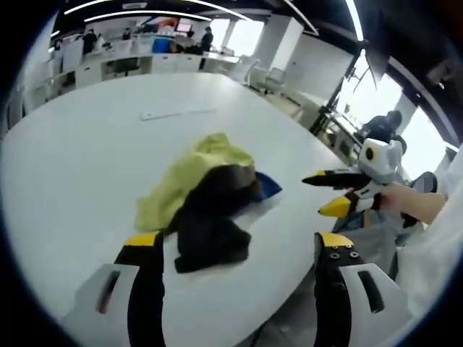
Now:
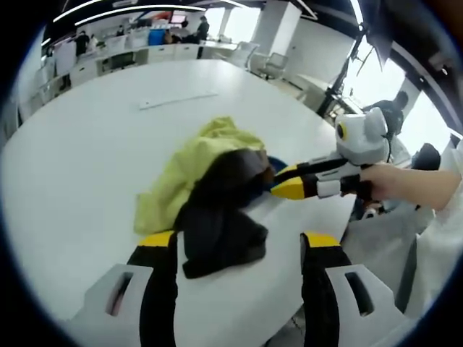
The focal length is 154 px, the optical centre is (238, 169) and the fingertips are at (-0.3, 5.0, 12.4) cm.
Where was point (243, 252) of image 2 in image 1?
[229, 253]
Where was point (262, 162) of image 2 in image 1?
[249, 176]
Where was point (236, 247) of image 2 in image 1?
[223, 248]
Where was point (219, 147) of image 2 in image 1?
[212, 161]
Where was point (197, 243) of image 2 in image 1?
[189, 242]
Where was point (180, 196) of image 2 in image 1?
[176, 201]
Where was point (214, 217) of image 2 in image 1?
[204, 221]
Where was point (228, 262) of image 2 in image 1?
[215, 260]
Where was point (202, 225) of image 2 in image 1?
[193, 227]
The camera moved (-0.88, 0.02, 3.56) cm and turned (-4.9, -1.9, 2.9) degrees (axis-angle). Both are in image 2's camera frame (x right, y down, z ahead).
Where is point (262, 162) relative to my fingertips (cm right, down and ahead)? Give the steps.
In image 1: (249, 176)
Lens distortion: small
With the camera's turn undone = (249, 176) rotated by (4.9, 1.9, -2.9) degrees = (254, 162)
Parallax in x = 254 - 262 = -8 px, too small to triangulate
Depth ~ 25.1 cm
Right of the camera ~ 4.1 cm
Down from the camera ~ -1.2 cm
Offset = (right, down, depth) - fingertips = (4.1, -1.2, 25.1) - (-0.3, 5.0, 12.4) = (4.4, -6.2, 12.7) cm
Between the fingers? no
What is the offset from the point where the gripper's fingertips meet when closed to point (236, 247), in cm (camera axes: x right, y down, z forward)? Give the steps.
In image 1: (223, 248)
Lens distortion: too large to triangulate
Depth ~ 17.6 cm
Right of the camera ~ -0.1 cm
Down from the camera ~ 9.9 cm
Offset = (right, down, depth) - fingertips = (-0.1, 9.9, 17.6) - (-0.3, 5.0, 12.4) = (0.2, 4.9, 5.2) cm
Between the fingers? no
